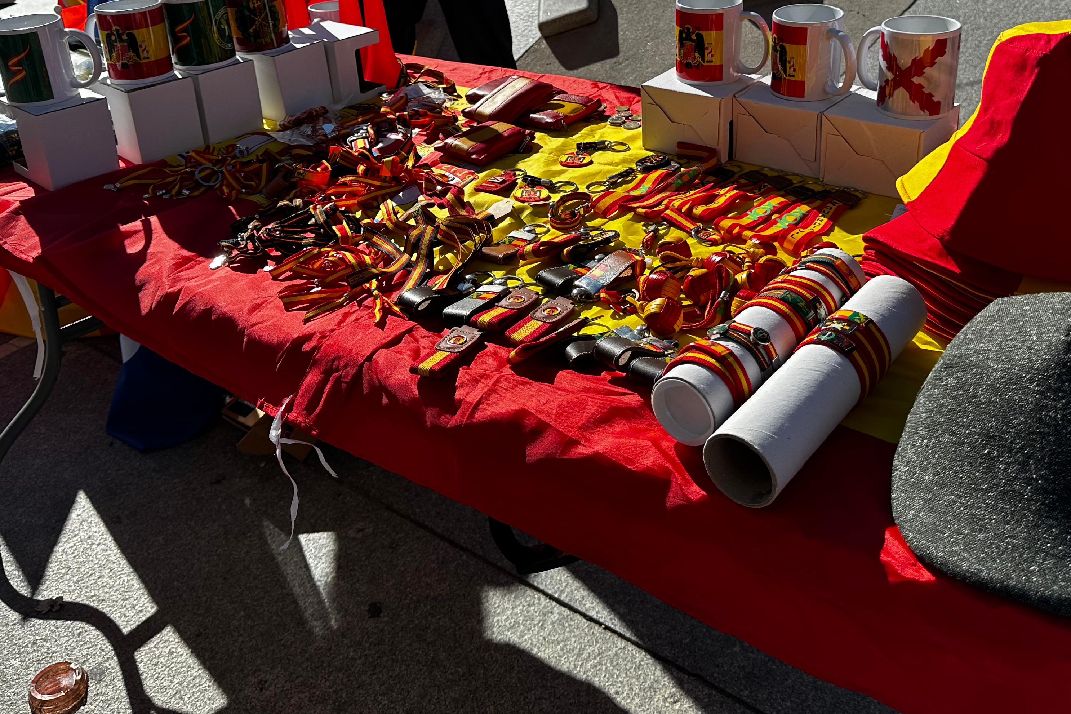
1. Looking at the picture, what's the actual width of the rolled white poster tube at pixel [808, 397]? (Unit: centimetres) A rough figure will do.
6
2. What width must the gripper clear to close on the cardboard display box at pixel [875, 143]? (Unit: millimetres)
106
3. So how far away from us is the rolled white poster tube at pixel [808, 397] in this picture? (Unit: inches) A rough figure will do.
34
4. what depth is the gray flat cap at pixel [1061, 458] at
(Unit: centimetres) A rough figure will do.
76
